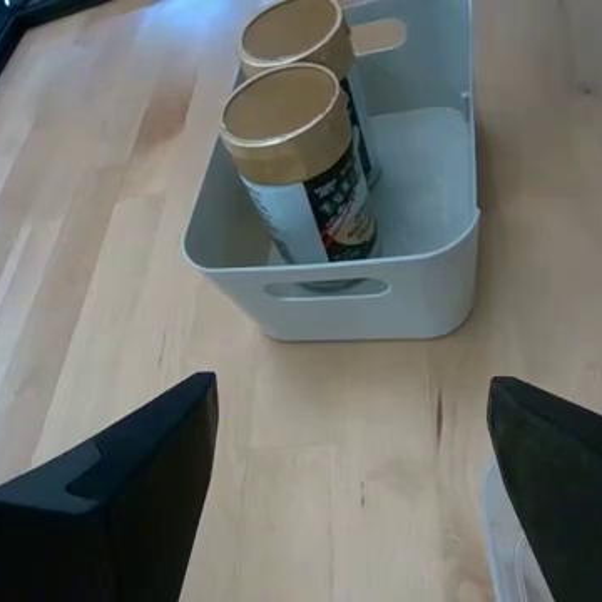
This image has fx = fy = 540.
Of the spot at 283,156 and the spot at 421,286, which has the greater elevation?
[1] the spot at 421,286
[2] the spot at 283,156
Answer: [2]
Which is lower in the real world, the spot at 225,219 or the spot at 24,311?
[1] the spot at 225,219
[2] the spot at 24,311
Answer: [2]
